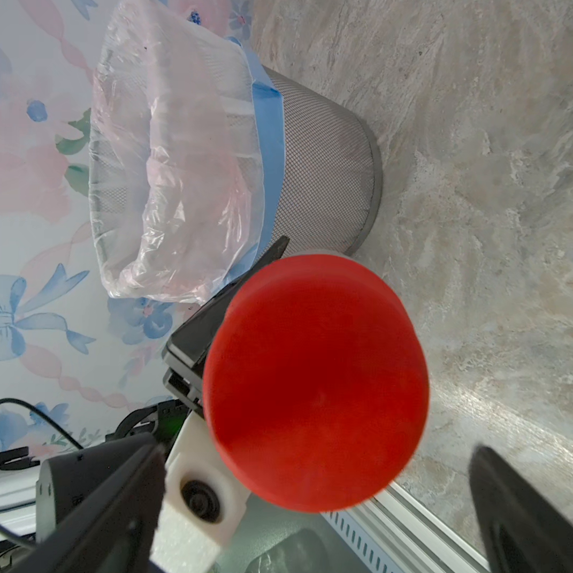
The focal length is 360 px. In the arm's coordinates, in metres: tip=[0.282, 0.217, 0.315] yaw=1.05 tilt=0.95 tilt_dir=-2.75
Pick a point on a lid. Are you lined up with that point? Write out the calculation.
Lid: pixel (314, 383)
Spot straight below the gripper: (325, 464)
Error right in the picture ≈ -0.001 m
Error up in the picture ≈ 0.020 m
Picture right, in the arm's axes = (cos(yaw), sin(yaw)) = (cos(1.05), sin(1.05)) = (0.498, 0.867)
Picture up, in the arm's axes = (-sin(yaw), cos(yaw)) = (-0.867, 0.498)
Move = error right × picture right + error up × picture up = -0.001 × (0.498, 0.867) + 0.020 × (-0.867, 0.498) = (-0.018, 0.009) m
Target = tip + move = (0.282, 0.217) + (-0.018, 0.009) = (0.264, 0.226) m
Length of the move = √((-0.018)² + 0.009²) = 0.02012 m
Lined up (within 0.02 m)? 0.02012 ≥ 0.02, so no
